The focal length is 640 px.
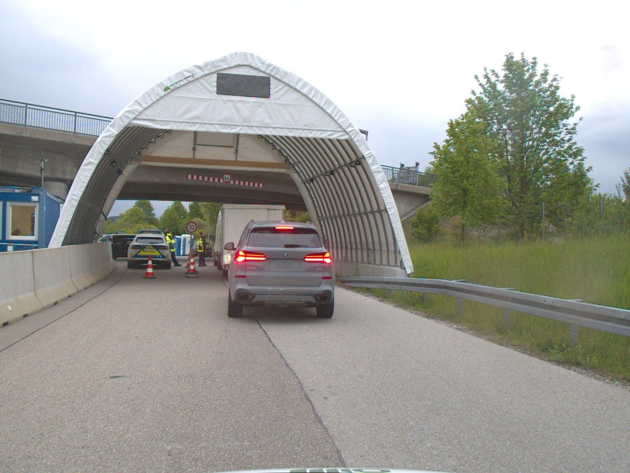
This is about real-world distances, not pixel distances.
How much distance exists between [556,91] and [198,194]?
83.2 ft

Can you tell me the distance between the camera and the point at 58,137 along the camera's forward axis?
33.0m

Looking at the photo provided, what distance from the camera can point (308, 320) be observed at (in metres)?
11.7

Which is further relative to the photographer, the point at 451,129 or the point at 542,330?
the point at 451,129

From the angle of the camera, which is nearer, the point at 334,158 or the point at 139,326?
the point at 139,326

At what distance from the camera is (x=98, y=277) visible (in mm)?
19833

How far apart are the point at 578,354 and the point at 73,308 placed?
952 centimetres

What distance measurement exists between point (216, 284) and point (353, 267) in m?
6.59

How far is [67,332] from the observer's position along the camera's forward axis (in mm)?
9687

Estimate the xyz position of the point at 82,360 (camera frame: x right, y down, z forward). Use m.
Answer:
(-2.81, 1.43, 7.66)

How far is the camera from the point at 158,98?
59.9ft

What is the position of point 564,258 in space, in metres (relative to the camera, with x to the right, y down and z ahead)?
(5.63, 0.48, 14.43)

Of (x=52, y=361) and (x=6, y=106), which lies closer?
(x=52, y=361)

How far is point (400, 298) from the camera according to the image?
1609 centimetres

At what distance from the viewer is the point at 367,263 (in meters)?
23.4

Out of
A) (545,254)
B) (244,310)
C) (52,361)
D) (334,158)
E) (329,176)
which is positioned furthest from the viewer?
(329,176)

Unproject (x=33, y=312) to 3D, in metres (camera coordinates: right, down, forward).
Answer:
(-5.29, 1.36, 11.90)

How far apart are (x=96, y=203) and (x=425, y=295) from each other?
14.8 metres

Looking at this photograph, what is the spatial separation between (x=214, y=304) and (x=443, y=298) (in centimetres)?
584

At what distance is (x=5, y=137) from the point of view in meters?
32.0

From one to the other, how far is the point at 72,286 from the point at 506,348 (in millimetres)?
11068

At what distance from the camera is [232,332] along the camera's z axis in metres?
9.97

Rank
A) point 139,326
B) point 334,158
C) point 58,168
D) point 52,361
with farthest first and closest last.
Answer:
point 58,168 > point 334,158 > point 139,326 > point 52,361
